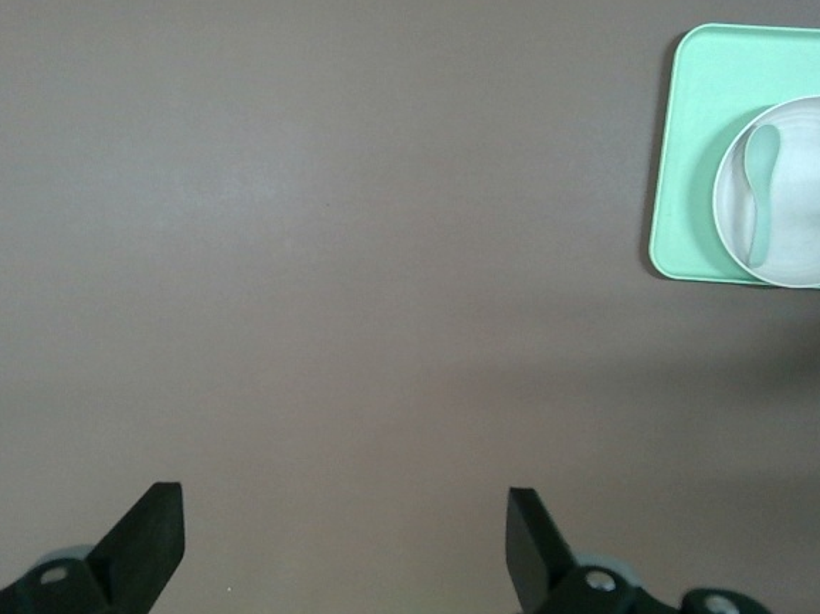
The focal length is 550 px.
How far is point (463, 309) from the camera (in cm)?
62.0
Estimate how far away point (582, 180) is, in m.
0.600
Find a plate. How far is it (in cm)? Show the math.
Pixel: (802, 177)
Opposite edges: (770, 108), (770, 284)
Size in pixels = 284 − 108 = 176 px
Real size ≈ 18.5 cm
Distance = focal length × real size / size in pixels = 550 × 18.5 / 176 = 57.8 cm
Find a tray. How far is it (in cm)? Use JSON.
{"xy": [683, 149], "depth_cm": 59.2}
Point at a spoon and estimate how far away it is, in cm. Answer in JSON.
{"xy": [762, 177], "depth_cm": 58.1}
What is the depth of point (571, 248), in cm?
61.0
